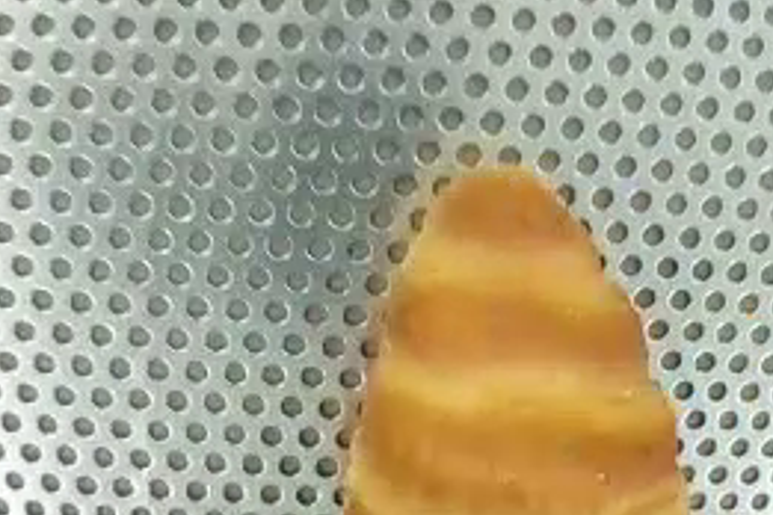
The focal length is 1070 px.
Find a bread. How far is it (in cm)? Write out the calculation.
Pixel: (510, 478)
Edges: (345, 496), (685, 484)
Apparent span = sqrt((685 - 345)**2 + (496 - 484)**2) = 340 px
Real span ~ 6.4 cm
Depth = focal length * real span / apparent span = 1070 * 6.4 / 340 = 20.1 cm
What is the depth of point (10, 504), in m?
0.221
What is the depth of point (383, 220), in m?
0.216
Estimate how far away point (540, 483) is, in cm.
18.5
